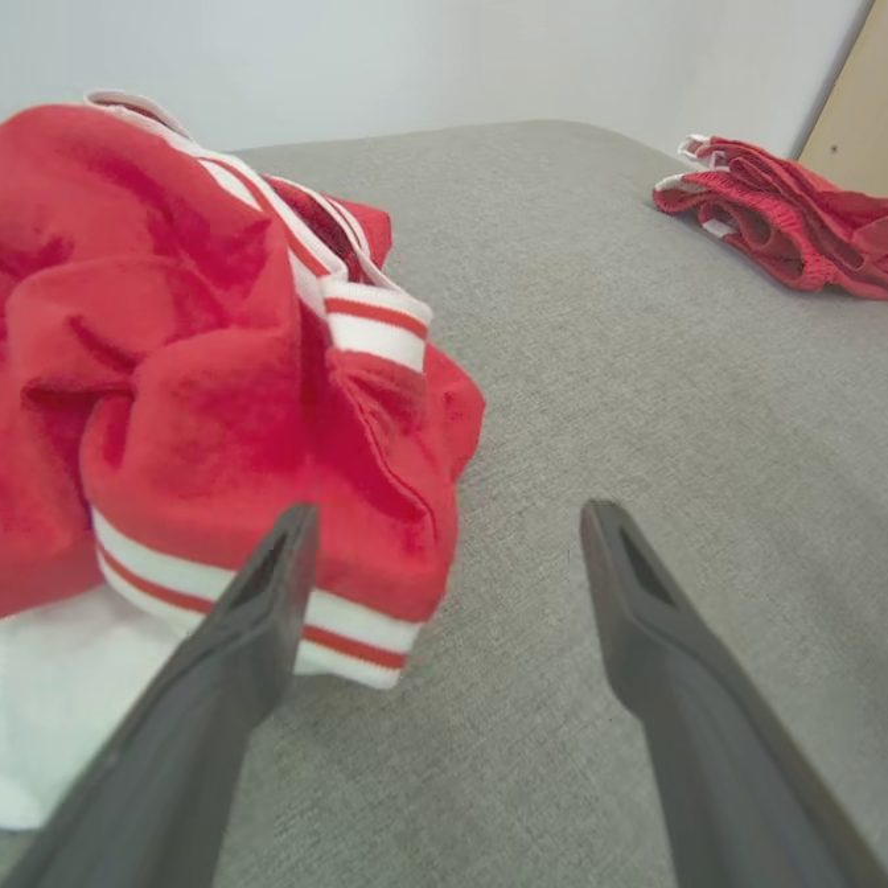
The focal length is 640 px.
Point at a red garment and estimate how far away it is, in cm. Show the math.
Location: (827, 235)
Edges: (791, 285), (828, 181)
Apparent span = √((828 − 791)² + (285 − 181)²) = 110 px
True span ≈ 6.0 cm
Depth = focal length × true span ÷ apparent span = 640 × 6.0 ÷ 110 = 34.9 cm
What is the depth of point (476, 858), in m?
0.15
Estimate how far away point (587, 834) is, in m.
0.16
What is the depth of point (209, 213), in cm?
14.9
